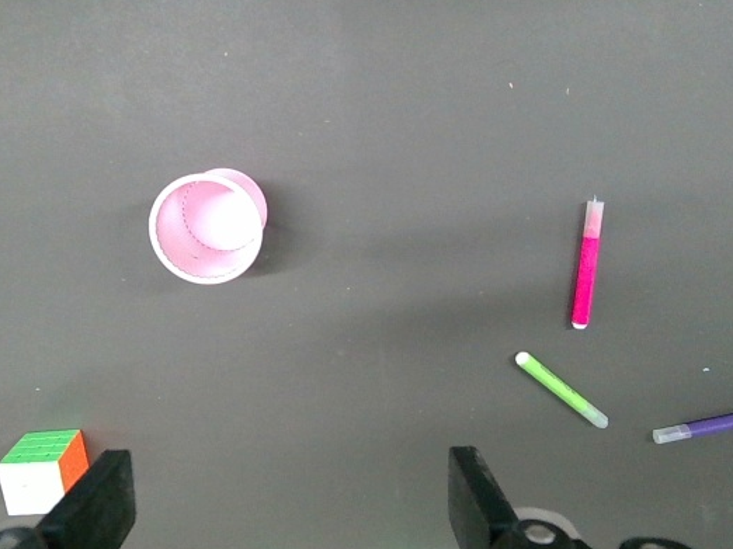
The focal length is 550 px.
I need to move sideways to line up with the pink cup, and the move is 4in to the left.
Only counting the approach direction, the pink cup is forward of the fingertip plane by 15in.
